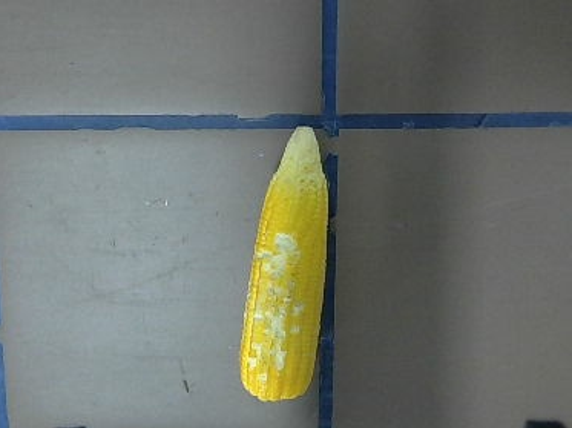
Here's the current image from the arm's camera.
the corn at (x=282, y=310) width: 1.7 in
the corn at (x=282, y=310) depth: 17.5 in
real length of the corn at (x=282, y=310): 7.1 in
